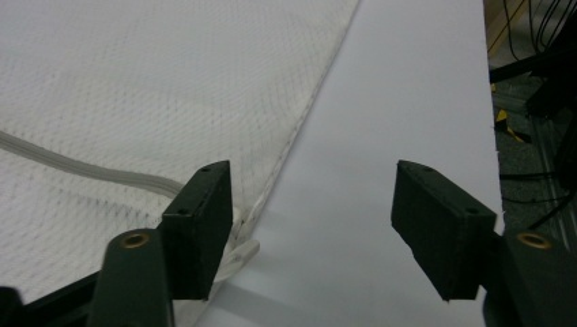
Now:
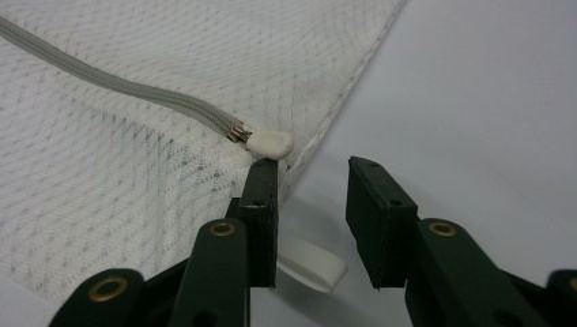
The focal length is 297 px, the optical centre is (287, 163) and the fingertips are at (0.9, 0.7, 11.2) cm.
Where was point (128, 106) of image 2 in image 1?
[108, 191]
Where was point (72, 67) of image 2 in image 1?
[57, 162]
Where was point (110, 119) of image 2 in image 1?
[94, 203]
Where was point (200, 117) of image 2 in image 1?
[168, 193]
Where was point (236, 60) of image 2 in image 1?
[194, 140]
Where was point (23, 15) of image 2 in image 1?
[11, 124]
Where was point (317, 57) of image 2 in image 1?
[258, 130]
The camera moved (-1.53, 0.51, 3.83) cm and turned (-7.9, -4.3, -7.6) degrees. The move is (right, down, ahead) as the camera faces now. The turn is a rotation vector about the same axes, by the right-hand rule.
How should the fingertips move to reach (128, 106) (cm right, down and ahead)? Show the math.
Same point in image 1: (108, 191)
Lens distortion: small
With the camera's turn undone = (108, 191) rotated by (7.9, 4.3, 7.6) degrees = (137, 128)
Parallax in y = 128 − 106 = 22 px
Pixels from centre = 128 − 163 = -35 px
Depth = (focal length × move down − pixels from centre × move ahead) ÷ parallax = (297 × 0.51 − (-35) × 3.83) ÷ 22 = (151.47 − (-134.05)) ÷ 22 = 285.52 ÷ 22 = 13.0 cm
Right of the camera = (x − centre x) × depth ÷ focal length = (128 − 287) × 13.0 ÷ 297 = -7.0 cm
Down from the camera = (y − centre y) × depth ÷ focal length = (106 − 163) × 13.0 ÷ 297 = -2.5 cm
From the fingertips = (right, down, depth) − fingertips = (-7.0, -2.5, 13.0) − (0.9, 0.7, 11.2) = (-7.9, -3.2, 1.8) cm
Between the fingers? no
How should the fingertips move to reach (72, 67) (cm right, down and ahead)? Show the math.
Same point in image 1: (57, 162)
Lens distortion: small
With the camera's turn undone = (57, 162) rotated by (7.9, 4.3, 7.6) degrees = (92, 94)
Parallax in y = 94 − 67 = 27 px
Pixels from centre = 94 − 163 = -69 px
Depth = (focal length × move down − pixels from centre × move ahead) ÷ parallax = (297 × 0.51 − (-69) × 3.83) ÷ 27 = (151.47 − (-264.27)) ÷ 27 = 415.74 ÷ 27 = 15.4 cm
Right of the camera ≈ -11.3 cm
Down from the camera ≈ -5.0 cm
From the fingertips = (right, down, depth) − fingertips = (-11.3, -5.0, 15.4) − (0.9, 0.7, 11.2) = (-12.2, -5.7, 4.2) cm
Between the fingers? no
